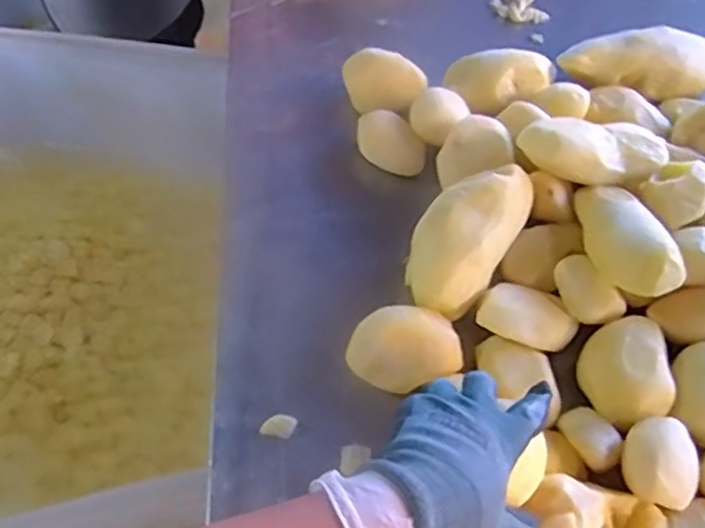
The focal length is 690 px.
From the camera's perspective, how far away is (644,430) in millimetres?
494

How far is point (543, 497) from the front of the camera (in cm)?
46.5

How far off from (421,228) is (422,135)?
12.6 cm

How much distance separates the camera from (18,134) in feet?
3.612

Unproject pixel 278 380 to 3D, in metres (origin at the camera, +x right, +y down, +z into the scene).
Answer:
(-0.060, 0.095, 0.557)

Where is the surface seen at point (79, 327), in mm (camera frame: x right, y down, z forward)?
(-393, 91, 976)

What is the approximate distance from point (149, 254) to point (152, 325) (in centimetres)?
12.3

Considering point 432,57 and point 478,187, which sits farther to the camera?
point 432,57

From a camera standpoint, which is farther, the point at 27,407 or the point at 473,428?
the point at 27,407

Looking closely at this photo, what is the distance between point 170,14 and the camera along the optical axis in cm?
115.6

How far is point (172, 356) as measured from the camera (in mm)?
982

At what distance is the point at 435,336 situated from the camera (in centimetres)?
53.3

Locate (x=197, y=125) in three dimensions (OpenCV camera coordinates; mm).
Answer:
(-257, -228, 1134)

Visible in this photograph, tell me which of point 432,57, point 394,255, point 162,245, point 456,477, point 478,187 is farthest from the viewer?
point 162,245

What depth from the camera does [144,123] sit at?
113.1cm

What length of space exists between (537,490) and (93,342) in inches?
27.81

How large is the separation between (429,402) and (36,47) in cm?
90.5

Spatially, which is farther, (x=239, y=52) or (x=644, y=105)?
(x=239, y=52)

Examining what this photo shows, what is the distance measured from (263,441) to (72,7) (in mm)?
845

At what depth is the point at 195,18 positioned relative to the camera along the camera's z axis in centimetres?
131.2

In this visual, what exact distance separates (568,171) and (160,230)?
0.681 metres

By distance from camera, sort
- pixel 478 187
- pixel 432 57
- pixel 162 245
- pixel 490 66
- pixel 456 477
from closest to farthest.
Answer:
pixel 456 477, pixel 478 187, pixel 490 66, pixel 432 57, pixel 162 245

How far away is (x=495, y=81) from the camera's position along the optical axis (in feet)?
2.266
